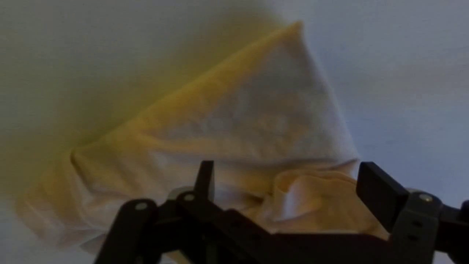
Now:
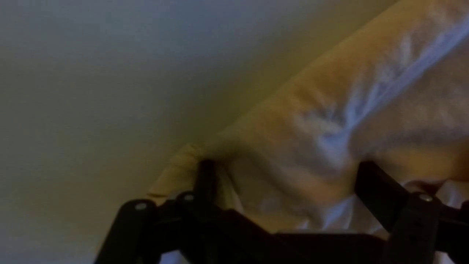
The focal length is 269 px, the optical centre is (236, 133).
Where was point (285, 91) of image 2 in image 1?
[145, 113]
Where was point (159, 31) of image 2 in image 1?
[55, 66]
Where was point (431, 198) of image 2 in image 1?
on the gripper
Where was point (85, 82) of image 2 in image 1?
[10, 92]
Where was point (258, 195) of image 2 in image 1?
[128, 183]
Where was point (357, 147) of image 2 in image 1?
[199, 158]
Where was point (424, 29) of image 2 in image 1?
[229, 85]
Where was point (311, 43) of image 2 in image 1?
[158, 85]
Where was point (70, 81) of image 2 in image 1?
out of view
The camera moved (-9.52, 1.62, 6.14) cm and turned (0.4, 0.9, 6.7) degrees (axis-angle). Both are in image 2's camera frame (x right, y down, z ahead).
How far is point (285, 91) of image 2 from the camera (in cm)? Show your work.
In image 1: (145, 113)
Lens distortion: small
With the camera's turn undone = (145, 113) rotated by (-0.4, -0.9, -6.7) degrees = (139, 126)
Shift in x = 139 - 285 = -146 px
Pixels from centre = 139 - 236 = -97 px
Depth = (focal length * move right - pixels from centre * move ahead) / shift = (269 * (-9.52) - (-97) * 6.14) / (-146) = (-2560.88 - (-595.58)) / (-146) = -1965.3 / (-146) = 13.5 cm
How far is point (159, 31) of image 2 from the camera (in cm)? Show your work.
In image 1: (55, 66)
Lens distortion: small
With the camera's turn undone = (55, 66) rotated by (-0.4, -0.9, -6.7) degrees = (43, 89)
Shift in x = 43 - 159 = -116 px
Pixels from centre = 43 - 236 = -193 px
Depth = (focal length * move right - pixels from centre * move ahead) / shift = (269 * (-9.52) - (-193) * 6.14) / (-116) = (-2560.88 - (-1185.02)) / (-116) = -1375.86 / (-116) = 11.9 cm
